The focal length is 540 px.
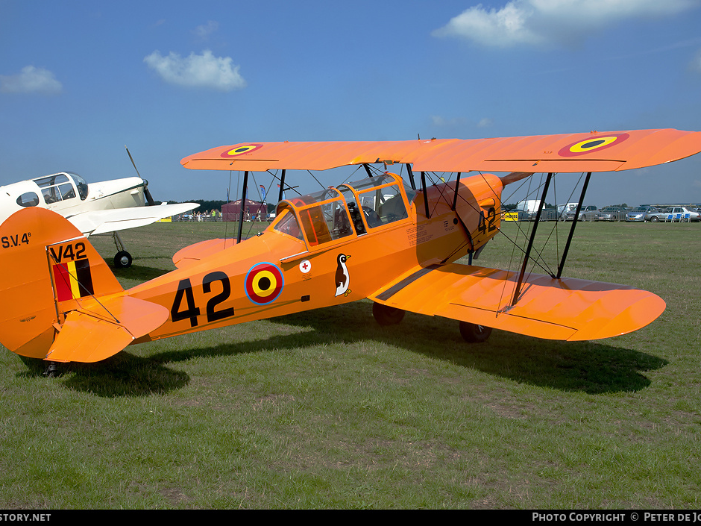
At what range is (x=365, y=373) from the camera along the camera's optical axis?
5.99 meters

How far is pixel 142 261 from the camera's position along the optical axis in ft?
49.3

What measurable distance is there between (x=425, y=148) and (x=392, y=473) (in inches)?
203

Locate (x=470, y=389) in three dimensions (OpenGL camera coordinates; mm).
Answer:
(1246, -1320, -5618)

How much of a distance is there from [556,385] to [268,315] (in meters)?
3.34

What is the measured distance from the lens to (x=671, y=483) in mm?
3733

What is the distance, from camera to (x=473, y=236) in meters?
8.53

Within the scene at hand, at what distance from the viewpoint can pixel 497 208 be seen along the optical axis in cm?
899

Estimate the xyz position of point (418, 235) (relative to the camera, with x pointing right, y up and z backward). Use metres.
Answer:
(0.98, 0.40, -7.74)

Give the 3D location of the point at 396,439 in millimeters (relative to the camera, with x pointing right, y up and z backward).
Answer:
(374, -1437, -4400)

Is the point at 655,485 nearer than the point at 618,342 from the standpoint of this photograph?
Yes

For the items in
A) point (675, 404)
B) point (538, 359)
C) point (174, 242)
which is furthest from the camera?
point (174, 242)

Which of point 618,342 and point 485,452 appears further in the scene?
point 618,342

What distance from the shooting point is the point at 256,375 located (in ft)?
19.0

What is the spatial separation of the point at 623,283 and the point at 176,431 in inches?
408

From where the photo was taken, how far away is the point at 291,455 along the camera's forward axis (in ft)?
13.3

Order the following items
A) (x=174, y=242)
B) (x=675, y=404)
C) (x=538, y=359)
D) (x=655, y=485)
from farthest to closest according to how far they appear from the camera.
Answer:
(x=174, y=242)
(x=538, y=359)
(x=675, y=404)
(x=655, y=485)

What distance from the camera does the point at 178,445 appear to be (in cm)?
414

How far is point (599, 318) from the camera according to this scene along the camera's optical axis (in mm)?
5509

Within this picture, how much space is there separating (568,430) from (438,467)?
1394 mm

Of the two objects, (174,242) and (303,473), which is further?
(174,242)

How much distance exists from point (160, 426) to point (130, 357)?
1.88 metres

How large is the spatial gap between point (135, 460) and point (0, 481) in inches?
33.0
